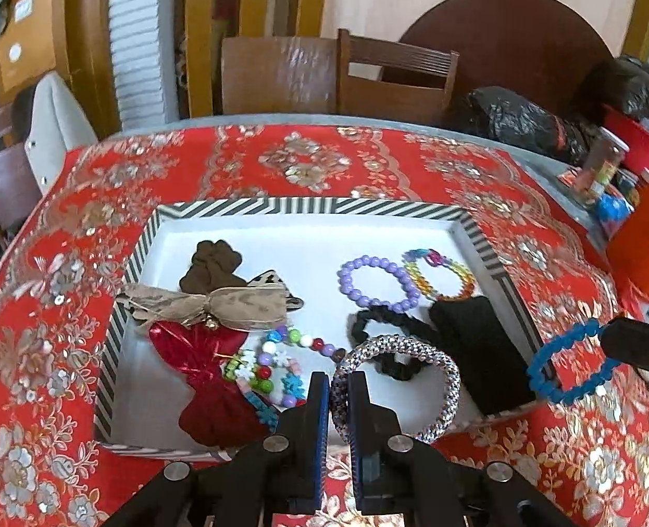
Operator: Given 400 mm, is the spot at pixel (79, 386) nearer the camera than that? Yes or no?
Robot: yes
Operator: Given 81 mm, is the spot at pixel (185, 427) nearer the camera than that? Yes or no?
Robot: no
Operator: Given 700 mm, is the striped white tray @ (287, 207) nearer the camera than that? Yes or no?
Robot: yes
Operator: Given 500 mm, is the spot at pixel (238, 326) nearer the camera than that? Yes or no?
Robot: yes
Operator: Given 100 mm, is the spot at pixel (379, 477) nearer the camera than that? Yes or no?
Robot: yes
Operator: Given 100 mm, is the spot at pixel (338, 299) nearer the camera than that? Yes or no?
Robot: no
